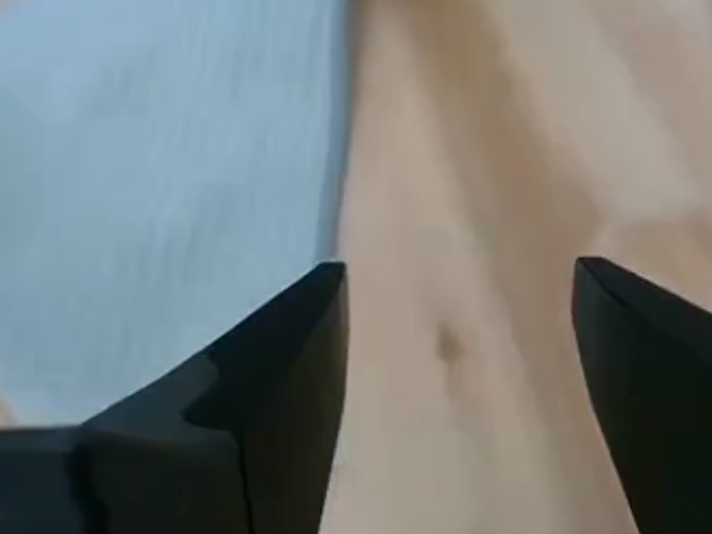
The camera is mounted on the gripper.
Does the cloth at x=55, y=180 lie closer than 10 cm to the tips of the claw? Write 1 for yes and 0 for no.
Answer: 0
